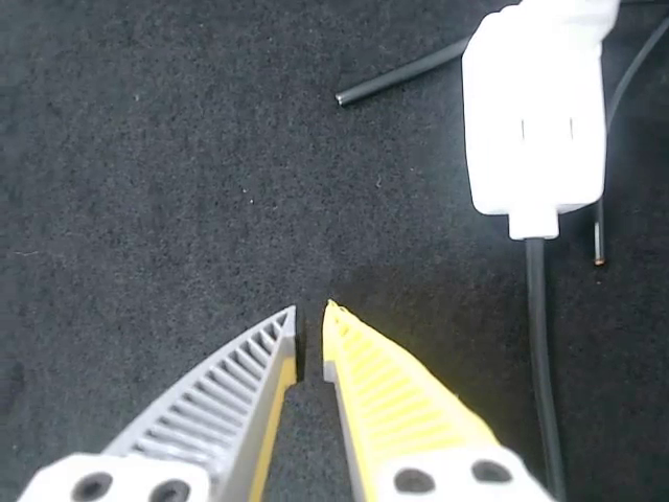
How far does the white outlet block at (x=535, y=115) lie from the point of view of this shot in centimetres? It's roughly 11.5 cm from the lens.
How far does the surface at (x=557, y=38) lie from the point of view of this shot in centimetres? It's roughly 11.0 cm from the lens.
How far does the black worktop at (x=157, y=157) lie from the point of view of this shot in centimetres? It's roughly 15.7 cm from the lens.
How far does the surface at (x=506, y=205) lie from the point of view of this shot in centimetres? It's roughly 12.1 cm from the lens.
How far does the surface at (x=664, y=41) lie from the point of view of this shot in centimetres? It's roughly 13.5 cm from the lens.
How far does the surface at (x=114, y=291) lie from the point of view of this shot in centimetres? It's roughly 15.4 cm from the lens.
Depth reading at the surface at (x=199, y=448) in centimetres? Depth: 8.0 cm.
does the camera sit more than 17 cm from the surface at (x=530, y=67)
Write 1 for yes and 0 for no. 0
